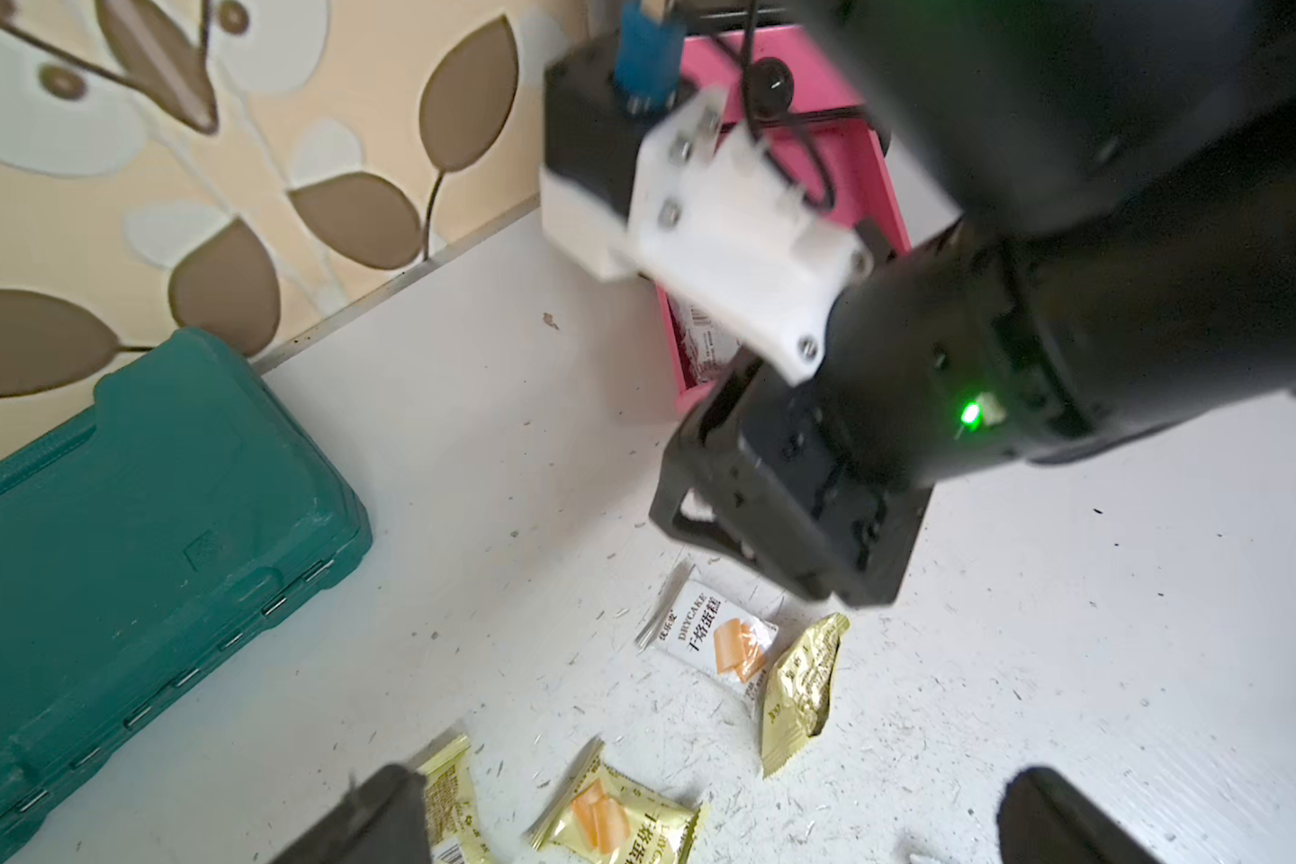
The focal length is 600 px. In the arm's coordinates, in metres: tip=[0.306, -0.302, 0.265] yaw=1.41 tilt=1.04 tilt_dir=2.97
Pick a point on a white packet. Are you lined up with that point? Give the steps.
White packet: at (713, 634)
Where the gripper would land, going straight down: (709, 843)
Gap right in the picture ≈ 0.002 m
Gap up in the picture ≈ 0.094 m
Picture right, in the arm's axes = (cos(yaw), sin(yaw)) = (cos(1.41), sin(1.41)) = (0.160, 0.987)
Picture up, in the arm's axes = (-sin(yaw), cos(yaw)) = (-0.987, 0.160)
Move = gap right · picture right + gap up · picture up = 0.002 · (0.160, 0.987) + 0.094 · (-0.987, 0.160) = (-0.092, 0.017) m
Goal = tip + move = (0.306, -0.302) + (-0.092, 0.017) = (0.214, -0.285) m
Length of the move = √((-0.092)² + 0.017²) = 0.094 m
Lined up (within 0.02 m)? 0.094 ≥ 0.02, so no
